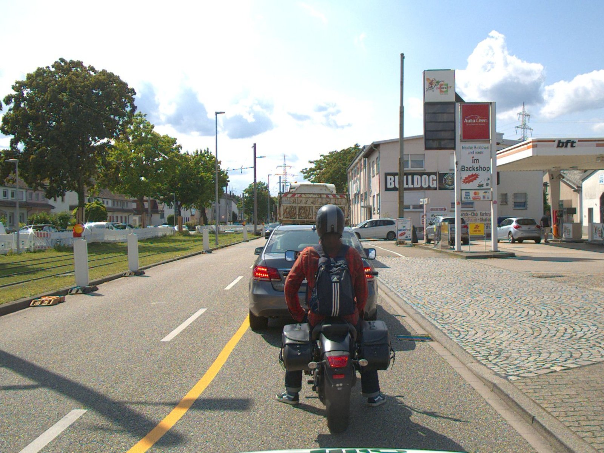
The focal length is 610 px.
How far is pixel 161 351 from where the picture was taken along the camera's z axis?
7.34m

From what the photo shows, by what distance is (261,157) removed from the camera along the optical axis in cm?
7018

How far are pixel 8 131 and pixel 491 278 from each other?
36.2 meters

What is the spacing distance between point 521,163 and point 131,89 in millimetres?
27119

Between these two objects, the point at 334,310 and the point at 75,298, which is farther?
the point at 75,298

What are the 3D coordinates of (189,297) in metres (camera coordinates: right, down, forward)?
(-2.34, 1.40, 12.81)

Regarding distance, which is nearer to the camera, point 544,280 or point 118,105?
point 544,280

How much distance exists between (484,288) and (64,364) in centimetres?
899

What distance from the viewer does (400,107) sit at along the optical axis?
120ft

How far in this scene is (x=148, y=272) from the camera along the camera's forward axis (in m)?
19.6

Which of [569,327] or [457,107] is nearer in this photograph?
[569,327]

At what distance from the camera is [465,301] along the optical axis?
11.2 meters

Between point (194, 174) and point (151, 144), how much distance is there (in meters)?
15.4

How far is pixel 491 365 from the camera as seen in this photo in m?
6.42

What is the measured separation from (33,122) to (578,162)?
1337 inches

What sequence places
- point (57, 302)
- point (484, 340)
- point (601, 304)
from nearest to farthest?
point (484, 340) < point (601, 304) < point (57, 302)

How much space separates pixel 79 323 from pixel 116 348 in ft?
8.47

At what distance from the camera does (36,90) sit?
3934 cm

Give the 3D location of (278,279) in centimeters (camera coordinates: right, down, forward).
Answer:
(-31, 65, 796)

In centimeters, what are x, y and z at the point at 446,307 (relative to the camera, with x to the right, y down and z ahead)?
(254, 136, 1061)

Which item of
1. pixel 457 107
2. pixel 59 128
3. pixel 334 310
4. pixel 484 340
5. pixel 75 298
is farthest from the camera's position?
pixel 59 128

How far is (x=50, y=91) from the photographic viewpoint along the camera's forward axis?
38350 millimetres

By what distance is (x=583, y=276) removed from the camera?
1476cm
